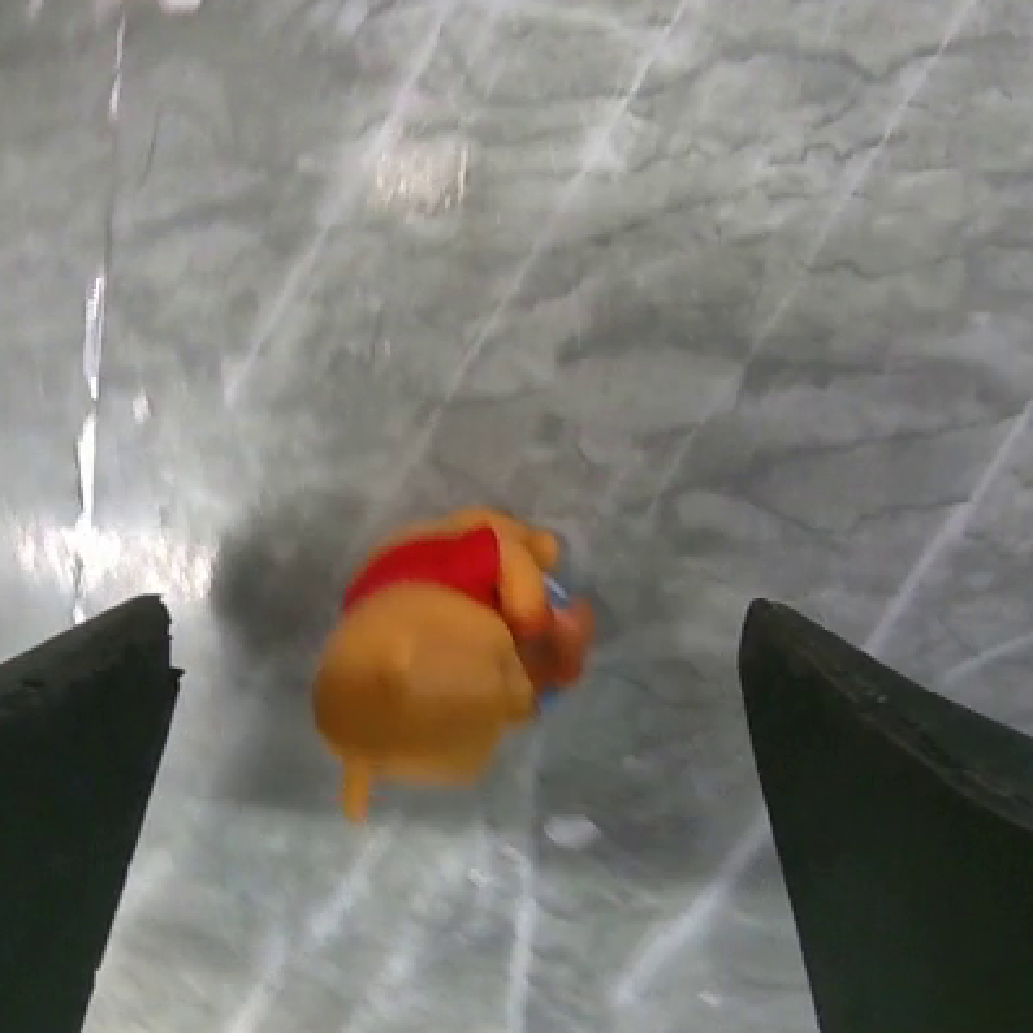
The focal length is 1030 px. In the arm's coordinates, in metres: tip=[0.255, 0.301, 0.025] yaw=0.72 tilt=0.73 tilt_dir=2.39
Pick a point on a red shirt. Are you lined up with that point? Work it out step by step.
Red shirt: at (430, 565)
Spot straight below the gripper: (454, 625)
Error right in the image: about -0.001 m
Error up in the image: about 0.012 m
Image right, in the arm's axes = (cos(yaw), sin(yaw)) = (cos(0.72), sin(0.72)) = (0.752, 0.659)
Image up, in the arm's axes = (-sin(yaw), cos(yaw)) = (-0.659, 0.752)
Move = error right * image right + error up * image up = -0.001 * (0.752, 0.659) + 0.012 * (-0.659, 0.752) = (-0.009, 0.008) m
New position = tip + move = (0.255, 0.301) + (-0.009, 0.008) = (0.246, 0.309) m
Length of the move = sqrt((-0.009)^2 + 0.008^2) = 0.012 m
Lined up (within 0.02 m)? 0.012 < 0.02, so yes
